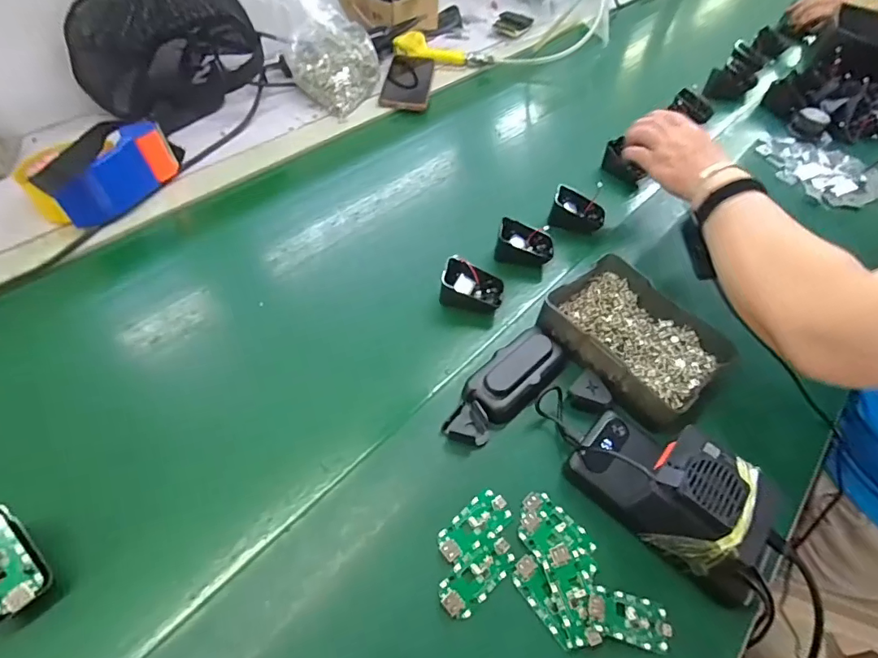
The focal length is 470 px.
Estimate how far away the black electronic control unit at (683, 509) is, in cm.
35.9
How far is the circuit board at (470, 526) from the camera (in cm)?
36.8
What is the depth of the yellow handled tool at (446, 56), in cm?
85.3
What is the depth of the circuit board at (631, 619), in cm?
33.9
